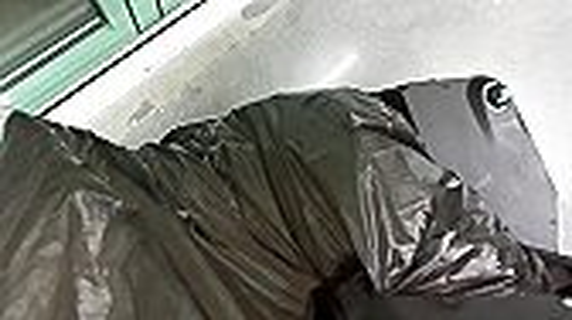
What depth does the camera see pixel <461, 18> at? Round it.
approximately 38 inches
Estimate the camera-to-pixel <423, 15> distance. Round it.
approximately 38 inches
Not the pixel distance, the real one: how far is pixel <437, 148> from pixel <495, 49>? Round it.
approximately 26 inches
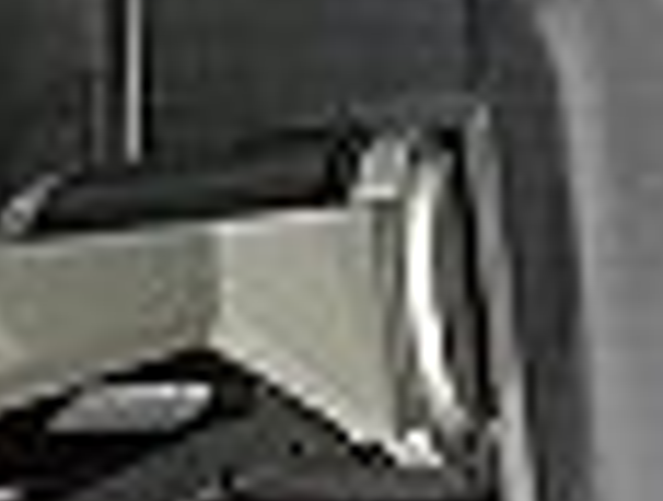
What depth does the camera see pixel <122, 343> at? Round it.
approximately 9 inches
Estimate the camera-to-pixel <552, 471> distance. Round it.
approximately 15 inches
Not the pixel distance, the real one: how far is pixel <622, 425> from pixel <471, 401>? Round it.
approximately 3 inches
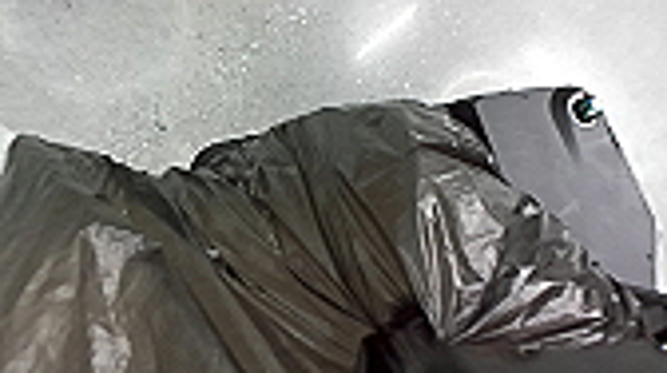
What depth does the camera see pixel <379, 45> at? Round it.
approximately 34 inches
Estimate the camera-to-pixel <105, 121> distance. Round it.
approximately 28 inches
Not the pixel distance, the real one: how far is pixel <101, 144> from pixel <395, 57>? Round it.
approximately 26 inches
